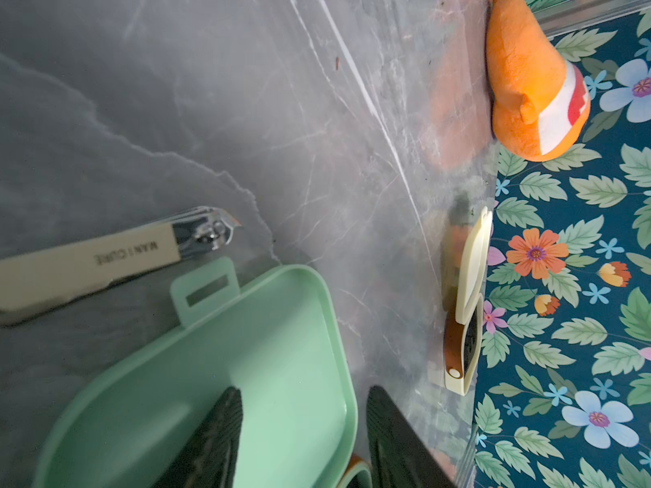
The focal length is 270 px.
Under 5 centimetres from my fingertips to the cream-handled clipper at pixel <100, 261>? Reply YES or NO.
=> NO
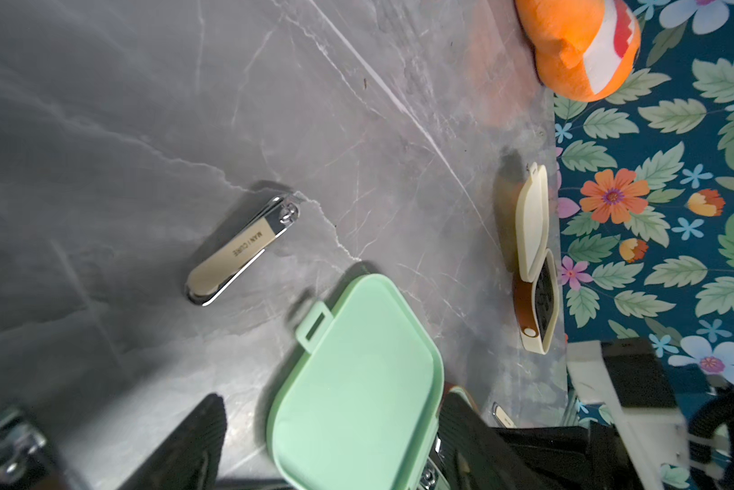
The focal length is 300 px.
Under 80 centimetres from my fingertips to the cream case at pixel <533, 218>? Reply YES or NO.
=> YES
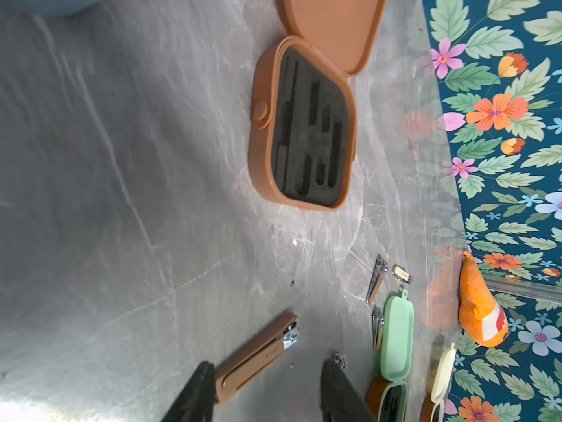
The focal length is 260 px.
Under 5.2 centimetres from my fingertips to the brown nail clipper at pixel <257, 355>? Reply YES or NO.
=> NO
